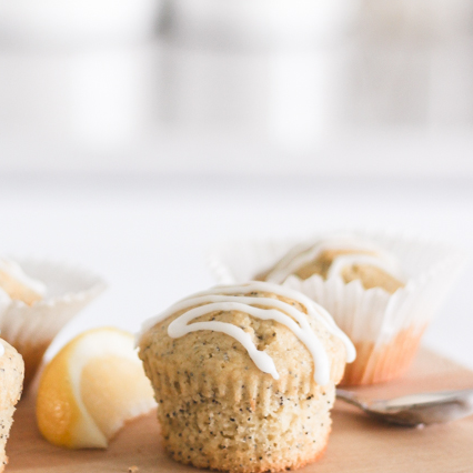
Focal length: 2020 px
Checking point (309,28) against the lemon wedge, the one with less depth is the lemon wedge.
The white paper cupcake liner at (10,315) sits 73.2cm from the camera.
Looking at the lemon poppy seed muffin at (244,376) and point (13,14), the camera sits closer to the lemon poppy seed muffin at (244,376).
The silver spoon sits 69.8cm from the camera.
Along the camera's viewing axis, point (249,169) is 115.0cm out.
